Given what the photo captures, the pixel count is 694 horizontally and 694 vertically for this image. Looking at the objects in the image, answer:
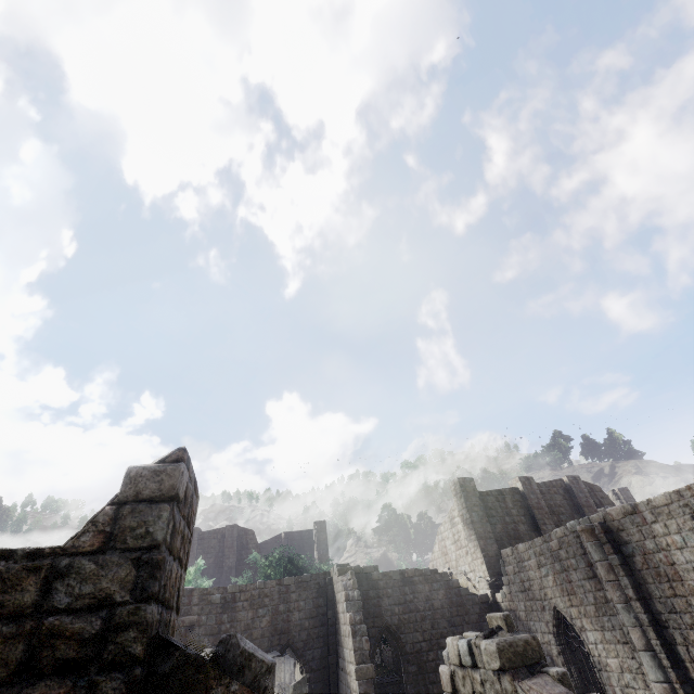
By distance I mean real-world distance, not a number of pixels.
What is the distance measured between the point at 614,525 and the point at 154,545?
17.0 meters

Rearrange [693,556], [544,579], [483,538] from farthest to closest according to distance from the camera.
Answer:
[483,538], [544,579], [693,556]

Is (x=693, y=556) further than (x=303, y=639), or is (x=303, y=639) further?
(x=303, y=639)

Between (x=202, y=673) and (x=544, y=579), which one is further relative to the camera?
(x=544, y=579)

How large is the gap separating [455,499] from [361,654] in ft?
42.9

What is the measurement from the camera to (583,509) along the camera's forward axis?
25.4 m

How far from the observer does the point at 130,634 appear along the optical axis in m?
2.48

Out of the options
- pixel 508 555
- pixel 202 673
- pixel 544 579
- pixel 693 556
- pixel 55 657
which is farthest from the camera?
pixel 508 555

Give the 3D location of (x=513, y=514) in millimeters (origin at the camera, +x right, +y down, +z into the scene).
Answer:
(11677, 11753, 24344)

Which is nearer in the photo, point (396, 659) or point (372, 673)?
point (372, 673)

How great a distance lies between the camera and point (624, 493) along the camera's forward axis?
1286 inches

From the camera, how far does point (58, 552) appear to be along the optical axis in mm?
2689

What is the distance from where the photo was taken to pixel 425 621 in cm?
1933

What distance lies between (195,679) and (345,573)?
56.0 feet

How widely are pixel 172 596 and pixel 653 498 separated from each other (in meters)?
15.7

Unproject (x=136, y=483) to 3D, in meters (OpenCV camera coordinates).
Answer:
(-1.88, 1.21, 3.09)

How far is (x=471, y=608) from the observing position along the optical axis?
20.1m

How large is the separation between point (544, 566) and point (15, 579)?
2066 cm

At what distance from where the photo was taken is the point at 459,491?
2450 centimetres

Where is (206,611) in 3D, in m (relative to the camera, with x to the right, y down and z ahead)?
(-7.25, 13.63, 17.91)

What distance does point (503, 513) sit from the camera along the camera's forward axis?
955 inches

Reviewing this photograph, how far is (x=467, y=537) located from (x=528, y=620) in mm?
5816

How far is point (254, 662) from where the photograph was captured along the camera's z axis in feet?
9.40
